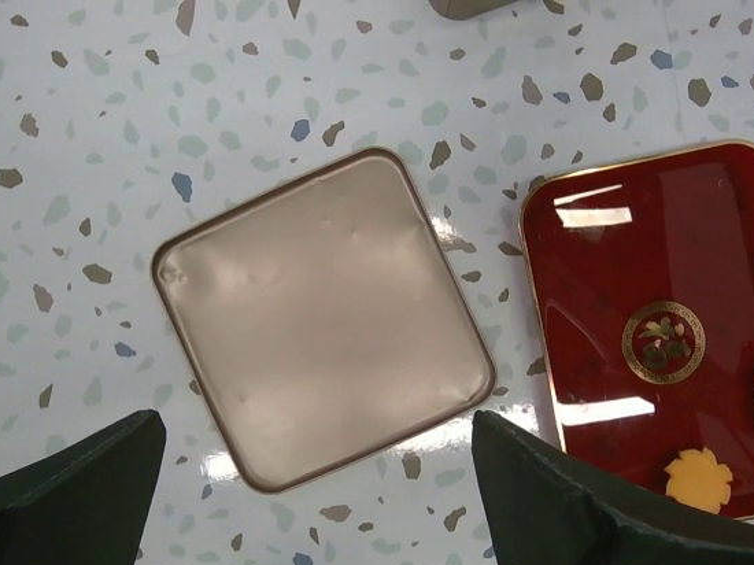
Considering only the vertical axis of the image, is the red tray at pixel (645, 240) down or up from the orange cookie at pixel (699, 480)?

Up.

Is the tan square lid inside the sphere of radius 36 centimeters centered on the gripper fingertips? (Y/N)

Y.

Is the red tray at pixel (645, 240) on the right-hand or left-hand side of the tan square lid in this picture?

Right.

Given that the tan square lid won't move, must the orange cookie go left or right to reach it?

Left.

